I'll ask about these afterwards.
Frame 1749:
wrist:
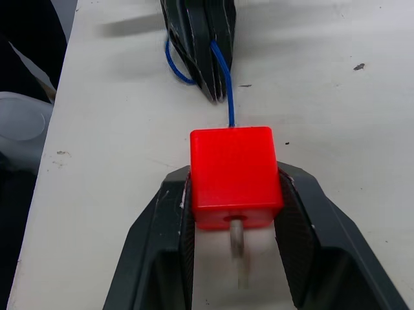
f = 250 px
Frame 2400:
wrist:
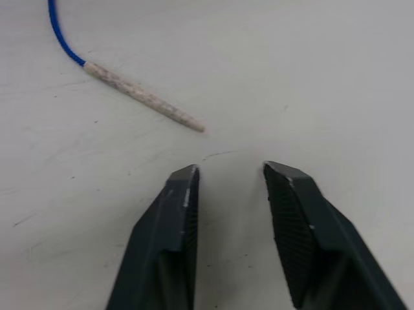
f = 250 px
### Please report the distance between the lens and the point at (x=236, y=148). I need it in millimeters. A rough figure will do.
Estimated at 105 millimeters.

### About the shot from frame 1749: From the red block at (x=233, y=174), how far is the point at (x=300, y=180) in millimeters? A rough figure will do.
Roughly 20 millimeters.

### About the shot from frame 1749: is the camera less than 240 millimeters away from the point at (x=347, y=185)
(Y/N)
Y

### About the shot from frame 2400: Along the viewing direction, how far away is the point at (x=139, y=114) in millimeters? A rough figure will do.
About 102 millimeters.

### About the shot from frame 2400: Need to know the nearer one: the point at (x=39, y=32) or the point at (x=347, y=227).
The point at (x=347, y=227) is closest.

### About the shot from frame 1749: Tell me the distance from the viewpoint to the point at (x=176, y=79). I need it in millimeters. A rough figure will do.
It's 133 millimeters away.

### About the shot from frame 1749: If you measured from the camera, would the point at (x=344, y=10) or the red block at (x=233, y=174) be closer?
The red block at (x=233, y=174).

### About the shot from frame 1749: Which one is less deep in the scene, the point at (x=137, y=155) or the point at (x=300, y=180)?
That's the point at (x=300, y=180).

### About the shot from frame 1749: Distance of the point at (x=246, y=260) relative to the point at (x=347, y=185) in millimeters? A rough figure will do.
approx 51 millimeters

